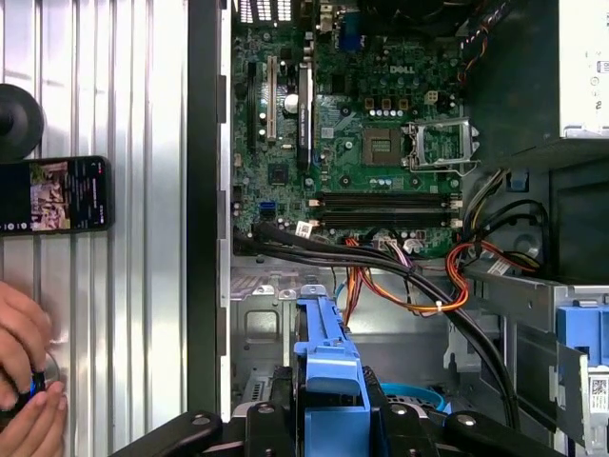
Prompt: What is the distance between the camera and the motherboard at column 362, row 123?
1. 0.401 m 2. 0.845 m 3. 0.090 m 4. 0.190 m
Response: 1. 0.401 m

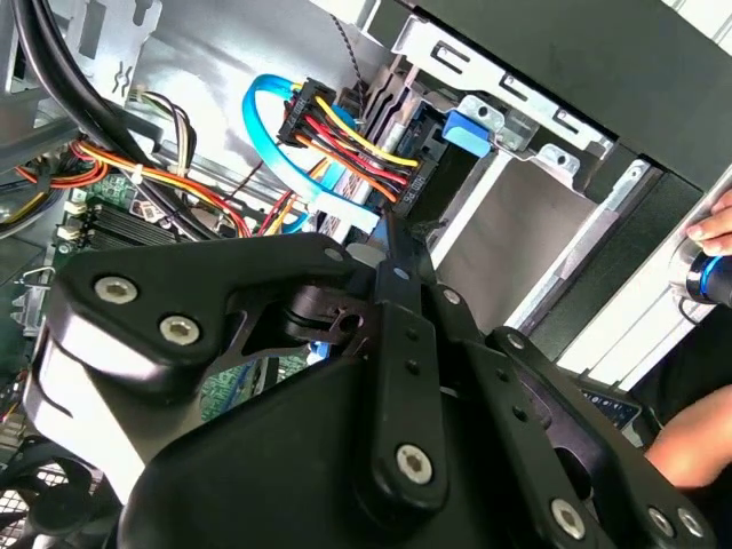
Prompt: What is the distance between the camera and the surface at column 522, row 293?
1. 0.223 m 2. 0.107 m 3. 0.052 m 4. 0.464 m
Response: 1. 0.223 m

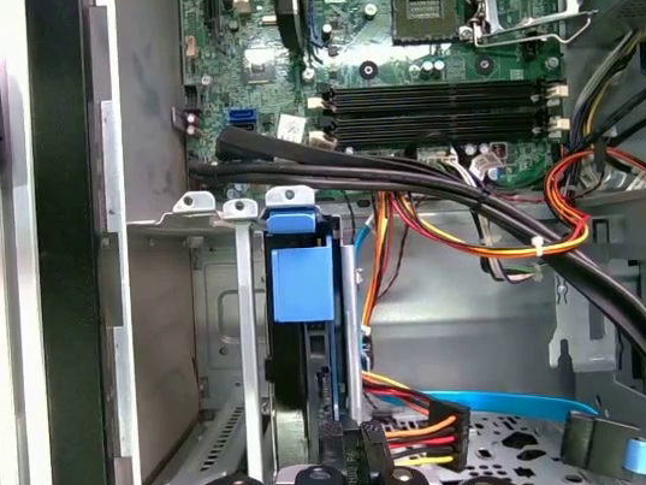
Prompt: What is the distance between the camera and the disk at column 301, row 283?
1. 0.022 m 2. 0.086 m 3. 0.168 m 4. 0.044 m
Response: 3. 0.168 m

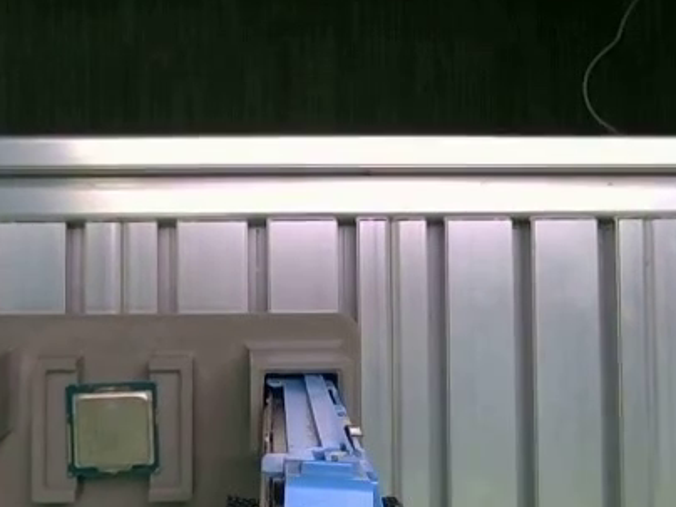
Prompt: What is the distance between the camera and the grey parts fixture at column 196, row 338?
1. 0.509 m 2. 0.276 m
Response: 2. 0.276 m

